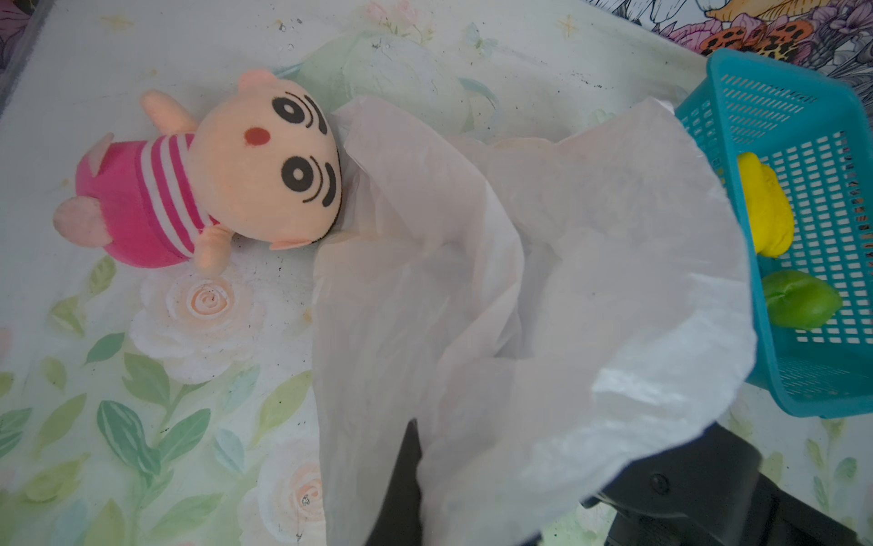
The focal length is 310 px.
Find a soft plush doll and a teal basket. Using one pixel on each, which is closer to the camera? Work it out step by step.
Soft plush doll: at (243, 175), depth ≈ 20.4 cm
Teal basket: at (765, 107), depth ≈ 40.5 cm
Comparison: 20.4 < 40.5
Closer to the camera: soft plush doll
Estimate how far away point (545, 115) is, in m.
0.394
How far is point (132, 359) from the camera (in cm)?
24.2
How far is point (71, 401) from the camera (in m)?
0.231
